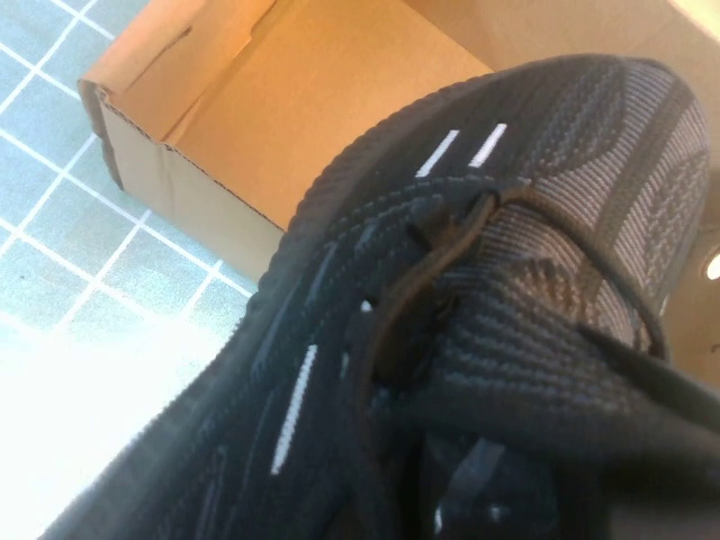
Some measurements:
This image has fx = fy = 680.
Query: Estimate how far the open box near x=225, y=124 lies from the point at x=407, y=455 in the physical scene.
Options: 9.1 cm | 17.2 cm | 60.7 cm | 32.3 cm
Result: 32.3 cm
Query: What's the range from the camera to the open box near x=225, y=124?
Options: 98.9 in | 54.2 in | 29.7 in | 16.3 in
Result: 16.3 in
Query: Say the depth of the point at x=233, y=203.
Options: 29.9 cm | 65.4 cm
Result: 29.9 cm
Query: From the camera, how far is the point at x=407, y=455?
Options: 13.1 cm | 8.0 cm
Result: 13.1 cm
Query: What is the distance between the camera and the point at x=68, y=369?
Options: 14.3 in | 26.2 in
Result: 14.3 in
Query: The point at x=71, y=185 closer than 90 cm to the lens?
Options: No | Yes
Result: Yes
